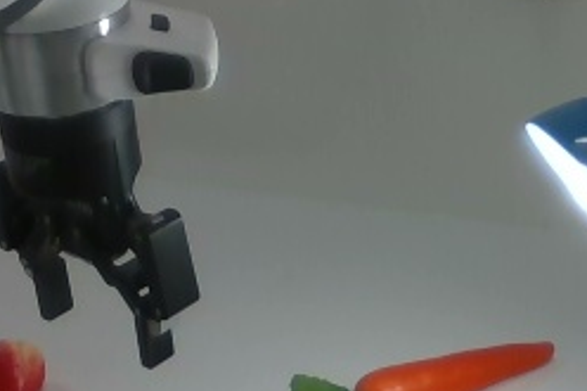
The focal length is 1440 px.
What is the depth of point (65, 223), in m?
0.83
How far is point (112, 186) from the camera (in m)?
0.80
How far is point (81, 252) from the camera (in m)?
0.84
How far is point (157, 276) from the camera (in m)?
0.80
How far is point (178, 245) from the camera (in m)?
0.81
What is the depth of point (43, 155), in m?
0.78
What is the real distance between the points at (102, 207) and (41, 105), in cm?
7.5
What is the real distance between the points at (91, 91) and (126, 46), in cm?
3.1
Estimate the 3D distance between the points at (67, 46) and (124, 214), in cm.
11.0
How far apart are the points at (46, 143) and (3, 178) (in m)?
0.10
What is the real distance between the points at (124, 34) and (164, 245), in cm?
12.0
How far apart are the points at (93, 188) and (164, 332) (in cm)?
10.0
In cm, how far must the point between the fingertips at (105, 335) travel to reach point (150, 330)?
5.9
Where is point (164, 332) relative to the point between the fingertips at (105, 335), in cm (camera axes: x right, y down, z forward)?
4.3, -0.3, -4.4
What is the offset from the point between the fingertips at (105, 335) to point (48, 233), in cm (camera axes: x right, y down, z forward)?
-2.5, -6.1, -4.3
